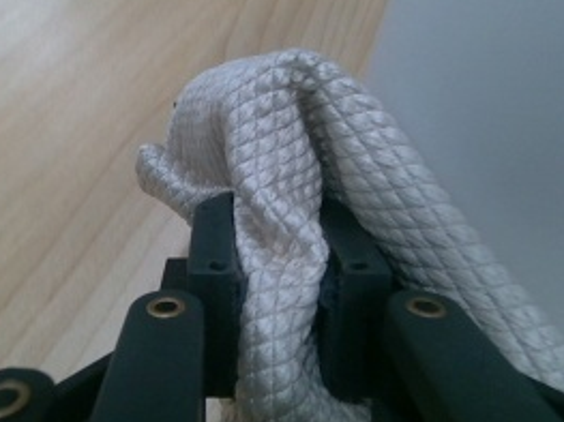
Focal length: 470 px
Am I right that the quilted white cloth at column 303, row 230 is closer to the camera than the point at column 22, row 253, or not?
Yes.

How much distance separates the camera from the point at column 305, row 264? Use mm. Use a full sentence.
Relative to the camera, the point at column 305, row 264 sits at a depth of 83 millimeters.

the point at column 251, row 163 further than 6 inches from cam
No.

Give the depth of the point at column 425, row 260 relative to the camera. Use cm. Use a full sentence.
The depth of the point at column 425, row 260 is 8.7 centimeters.

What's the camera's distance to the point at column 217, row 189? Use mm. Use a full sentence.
The camera sees the point at column 217, row 189 at a depth of 103 millimeters.

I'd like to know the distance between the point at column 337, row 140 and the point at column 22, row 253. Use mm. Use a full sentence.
Measured point to point, the point at column 337, row 140 and the point at column 22, row 253 are 115 millimeters apart.

